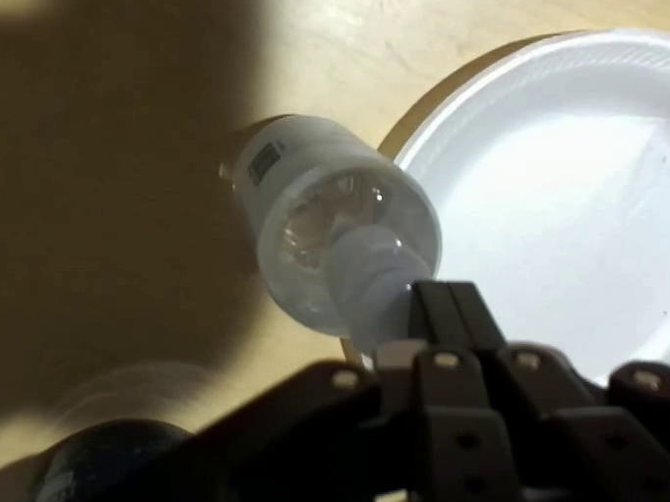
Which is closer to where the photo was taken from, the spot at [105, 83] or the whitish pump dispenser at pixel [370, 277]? The whitish pump dispenser at pixel [370, 277].
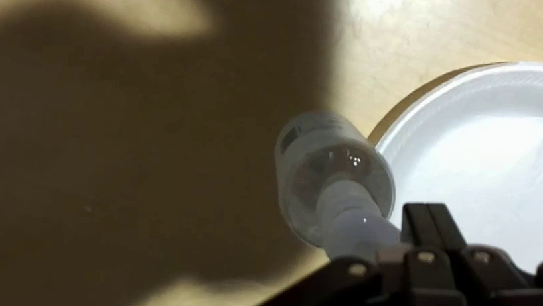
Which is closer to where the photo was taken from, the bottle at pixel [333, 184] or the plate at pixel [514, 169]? The bottle.
